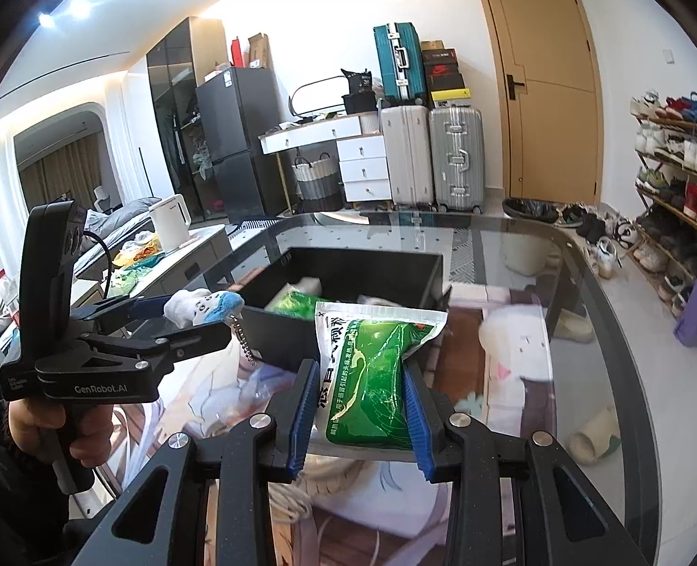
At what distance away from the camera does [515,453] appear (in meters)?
0.057

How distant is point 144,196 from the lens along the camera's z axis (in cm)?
273.1

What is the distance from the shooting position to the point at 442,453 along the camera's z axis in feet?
0.200

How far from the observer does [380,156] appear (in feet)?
5.889

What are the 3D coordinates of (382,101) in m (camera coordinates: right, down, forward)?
(0.218, -1.241, 1.605)

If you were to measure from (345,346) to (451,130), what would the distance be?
1805mm

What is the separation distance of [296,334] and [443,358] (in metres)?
0.134

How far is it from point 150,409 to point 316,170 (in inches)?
80.70

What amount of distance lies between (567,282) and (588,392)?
194mm

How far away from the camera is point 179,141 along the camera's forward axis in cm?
225.9

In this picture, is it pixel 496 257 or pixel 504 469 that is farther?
pixel 496 257

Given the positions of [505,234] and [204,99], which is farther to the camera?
[204,99]

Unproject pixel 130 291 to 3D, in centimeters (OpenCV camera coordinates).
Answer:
(-78.6, 1.7, 78.3)

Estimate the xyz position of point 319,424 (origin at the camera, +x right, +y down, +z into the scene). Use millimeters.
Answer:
(-12, 54, 98)

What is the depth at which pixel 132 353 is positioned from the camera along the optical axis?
0.113 m

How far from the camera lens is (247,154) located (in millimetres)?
2054

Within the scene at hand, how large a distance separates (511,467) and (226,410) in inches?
9.57

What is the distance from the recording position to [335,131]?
70.08 inches

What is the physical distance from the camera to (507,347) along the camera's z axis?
235 millimetres

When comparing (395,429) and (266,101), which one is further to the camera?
(266,101)

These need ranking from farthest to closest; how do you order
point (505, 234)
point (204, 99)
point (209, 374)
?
1. point (204, 99)
2. point (505, 234)
3. point (209, 374)

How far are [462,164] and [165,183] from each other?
3.081 metres

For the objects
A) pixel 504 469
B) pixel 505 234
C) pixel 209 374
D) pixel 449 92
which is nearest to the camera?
pixel 504 469
